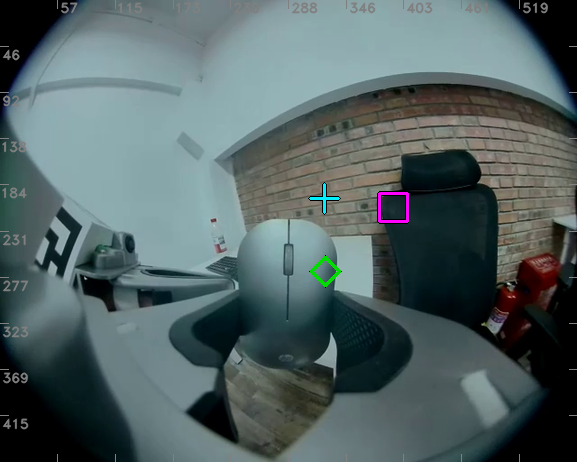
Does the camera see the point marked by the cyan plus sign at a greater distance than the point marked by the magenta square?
yes
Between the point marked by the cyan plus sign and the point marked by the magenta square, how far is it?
14 inches
